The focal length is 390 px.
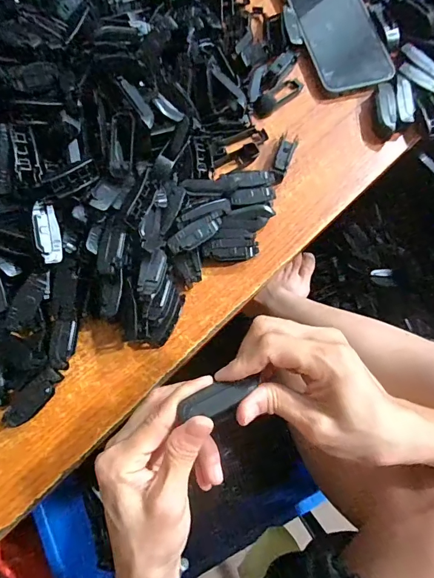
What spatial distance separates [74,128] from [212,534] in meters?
0.723

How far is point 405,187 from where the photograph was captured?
0.721m

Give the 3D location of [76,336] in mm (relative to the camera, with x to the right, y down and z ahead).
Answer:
(-114, 39, 314)

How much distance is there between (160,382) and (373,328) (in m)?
0.247

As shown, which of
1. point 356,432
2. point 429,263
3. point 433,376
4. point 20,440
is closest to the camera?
point 356,432

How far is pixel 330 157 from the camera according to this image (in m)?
0.372

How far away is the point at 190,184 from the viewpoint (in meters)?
0.324

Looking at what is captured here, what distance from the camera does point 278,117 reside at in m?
0.376

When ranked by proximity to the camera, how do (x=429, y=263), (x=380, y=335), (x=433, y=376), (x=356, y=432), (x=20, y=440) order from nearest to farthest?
(x=356, y=432) < (x=20, y=440) < (x=433, y=376) < (x=380, y=335) < (x=429, y=263)

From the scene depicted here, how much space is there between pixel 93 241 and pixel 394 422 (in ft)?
0.773

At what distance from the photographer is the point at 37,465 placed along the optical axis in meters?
0.293

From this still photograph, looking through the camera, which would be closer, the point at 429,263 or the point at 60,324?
the point at 60,324

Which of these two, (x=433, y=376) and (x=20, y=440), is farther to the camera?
(x=433, y=376)

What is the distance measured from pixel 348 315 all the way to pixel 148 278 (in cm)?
27.0

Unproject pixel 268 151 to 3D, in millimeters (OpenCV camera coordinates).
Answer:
(50, -133, 367)

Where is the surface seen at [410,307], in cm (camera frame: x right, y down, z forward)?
(37.8, 3.6, 76.7)

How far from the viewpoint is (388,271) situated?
2.491 ft

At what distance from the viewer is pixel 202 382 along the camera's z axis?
0.244m

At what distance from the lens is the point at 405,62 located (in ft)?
1.240

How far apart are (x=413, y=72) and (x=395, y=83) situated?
2.2 cm

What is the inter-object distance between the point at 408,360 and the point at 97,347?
0.919 ft

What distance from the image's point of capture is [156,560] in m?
0.222

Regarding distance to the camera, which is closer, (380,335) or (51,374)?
(51,374)
